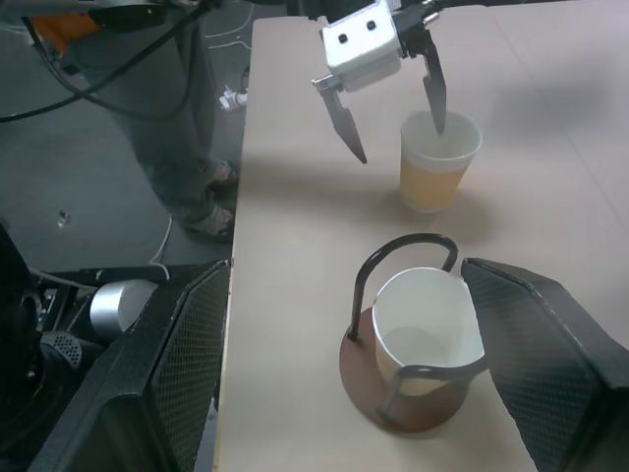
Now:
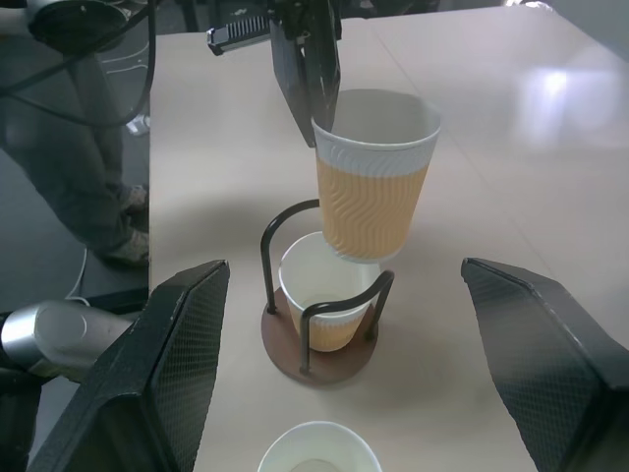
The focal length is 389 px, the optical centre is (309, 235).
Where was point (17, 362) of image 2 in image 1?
[101, 336]
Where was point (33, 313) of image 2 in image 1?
[119, 291]
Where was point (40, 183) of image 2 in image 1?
[138, 154]
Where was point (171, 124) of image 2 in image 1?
[266, 113]
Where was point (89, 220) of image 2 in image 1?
[177, 192]
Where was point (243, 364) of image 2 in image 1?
[315, 389]
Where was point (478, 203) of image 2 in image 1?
[610, 239]
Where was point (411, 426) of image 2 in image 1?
out of view
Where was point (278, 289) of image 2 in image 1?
[361, 311]
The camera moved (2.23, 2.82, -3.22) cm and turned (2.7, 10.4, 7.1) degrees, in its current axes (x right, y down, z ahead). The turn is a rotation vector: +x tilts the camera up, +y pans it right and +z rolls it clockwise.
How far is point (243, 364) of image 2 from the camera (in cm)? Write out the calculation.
Same point in image 1: (315, 389)
Lens distortion: small
With the camera's turn undone = (315, 389) rotated by (-2.7, -10.4, -7.1) degrees = (264, 415)
Shift in y = 415 - 364 = 51 px
Pixels from centre = 415 - 235 = 180 px
Depth = (focal length × move down - pixels from centre × move ahead) / shift = (389 × 2.82 - 180 × (-3.22)) / 51 = (1096.98 - (-579.6)) / 51 = 1676.58 / 51 = 32.9 cm
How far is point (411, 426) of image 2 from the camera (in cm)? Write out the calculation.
Same point in image 1: out of view, so can't triangulate
Depth ≈ 30.3 cm
